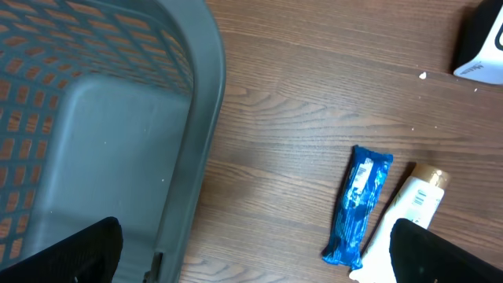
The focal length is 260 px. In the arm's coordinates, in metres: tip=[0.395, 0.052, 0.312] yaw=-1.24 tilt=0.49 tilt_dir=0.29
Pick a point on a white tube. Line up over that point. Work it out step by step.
White tube: at (414, 204)
Spot straight below the gripper: (247, 170)
Gap right in the picture ≈ 0.246 m
Gap up in the picture ≈ -0.047 m
Picture right, in the arm's axes = (cos(yaw), sin(yaw)) = (cos(-1.24), sin(-1.24)) = (0.325, -0.946)
Picture up, in the arm's axes = (-sin(yaw), cos(yaw)) = (0.946, 0.325)
Move = gap right · picture right + gap up · picture up = 0.246 · (0.325, -0.946) + (-0.047) · (0.946, 0.325) = (0.035, -0.248) m
Target = tip + move = (0.395, 0.052) + (0.035, -0.248) = (0.430, -0.196) m
Length of the move = √(0.035² + (-0.248)²) = 0.250 m
Lined up before the move (within 0.02 m)? 0.250 ≥ 0.02, so no
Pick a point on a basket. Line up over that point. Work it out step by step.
Basket: at (112, 64)
Spot straight below the gripper: (247, 170)
Gap right in the picture ≈ -0.177 m
Gap up in the picture ≈ 0.142 m
Picture right, in the arm's axes = (cos(yaw), sin(yaw)) = (cos(-1.24), sin(-1.24)) = (0.325, -0.946)
Picture up, in the arm's axes = (-sin(yaw), cos(yaw)) = (0.946, 0.325)
Move = gap right · picture right + gap up · picture up = -0.177 · (0.325, -0.946) + 0.142 · (0.946, 0.325) = (0.077, 0.214) m
Target = tip + move = (0.395, 0.052) + (0.077, 0.214) = (0.472, 0.266) m
Length of the move = √(0.077² + 0.214²) = 0.227 m
Lined up before the move (within 0.02 m)? 0.227 ≥ 0.02, so no
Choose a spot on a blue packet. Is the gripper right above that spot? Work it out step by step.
Blue packet: at (371, 164)
Spot straight below the gripper: (247, 170)
Gap right in the picture ≈ 0.187 m
Gap up in the picture ≈ 0.011 m
Picture right, in the arm's axes = (cos(yaw), sin(yaw)) = (cos(-1.24), sin(-1.24)) = (0.325, -0.946)
Picture up, in the arm's axes = (-sin(yaw), cos(yaw)) = (0.946, 0.325)
Move = gap right · picture right + gap up · picture up = 0.187 · (0.325, -0.946) + 0.011 · (0.946, 0.325) = (0.071, -0.173) m
Target = tip + move = (0.395, 0.052) + (0.071, -0.173) = (0.466, -0.121) m
Length of the move = √(0.071² + (-0.173)²) = 0.187 m
Lined up (within 0.02 m)? 0.187 ≥ 0.02, so no
